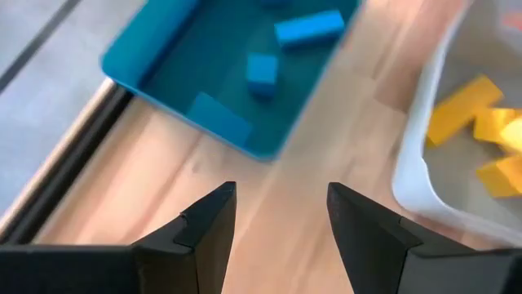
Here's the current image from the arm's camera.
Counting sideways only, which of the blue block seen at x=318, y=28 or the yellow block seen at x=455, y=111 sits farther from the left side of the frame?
the yellow block

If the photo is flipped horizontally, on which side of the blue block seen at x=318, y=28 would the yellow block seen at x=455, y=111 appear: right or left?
left

